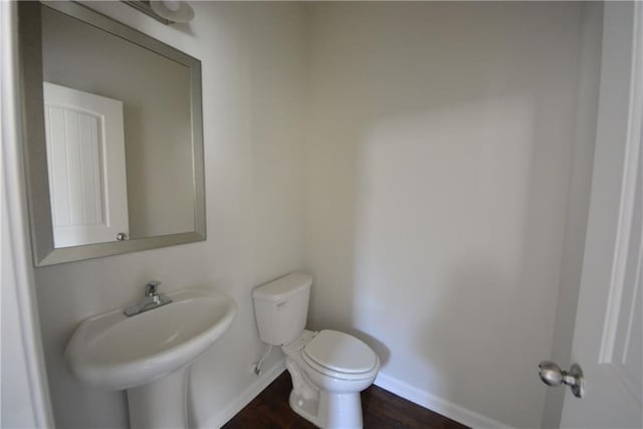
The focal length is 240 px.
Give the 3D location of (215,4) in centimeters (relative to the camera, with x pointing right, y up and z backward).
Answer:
(-49, 97, -111)

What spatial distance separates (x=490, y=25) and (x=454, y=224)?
93 cm

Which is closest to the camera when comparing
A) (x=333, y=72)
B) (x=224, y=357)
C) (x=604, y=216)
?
(x=604, y=216)

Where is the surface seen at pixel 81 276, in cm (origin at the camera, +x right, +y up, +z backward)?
(-79, -21, -79)

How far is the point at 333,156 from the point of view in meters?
1.57

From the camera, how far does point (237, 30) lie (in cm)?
121

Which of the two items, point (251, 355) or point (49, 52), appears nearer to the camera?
point (49, 52)

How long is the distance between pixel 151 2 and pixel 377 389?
7.28ft

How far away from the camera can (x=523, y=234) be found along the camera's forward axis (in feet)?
3.59

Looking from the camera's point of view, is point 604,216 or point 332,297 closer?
point 604,216

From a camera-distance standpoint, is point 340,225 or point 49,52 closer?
point 49,52

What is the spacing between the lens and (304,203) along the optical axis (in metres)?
1.70

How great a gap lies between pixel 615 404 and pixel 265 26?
184cm

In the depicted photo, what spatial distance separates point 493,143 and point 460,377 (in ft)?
4.01

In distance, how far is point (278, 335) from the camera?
137 centimetres

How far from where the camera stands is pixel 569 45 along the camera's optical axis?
97 centimetres

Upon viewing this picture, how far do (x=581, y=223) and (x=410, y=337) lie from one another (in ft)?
3.19

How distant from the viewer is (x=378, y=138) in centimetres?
142

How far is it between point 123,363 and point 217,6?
144cm

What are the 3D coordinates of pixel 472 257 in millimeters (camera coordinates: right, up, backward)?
(764, -218, -1213)

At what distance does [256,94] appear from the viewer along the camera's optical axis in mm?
1324

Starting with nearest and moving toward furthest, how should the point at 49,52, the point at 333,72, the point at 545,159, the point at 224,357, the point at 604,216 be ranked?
1. the point at 604,216
2. the point at 49,52
3. the point at 545,159
4. the point at 224,357
5. the point at 333,72

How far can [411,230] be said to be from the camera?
1.36 metres
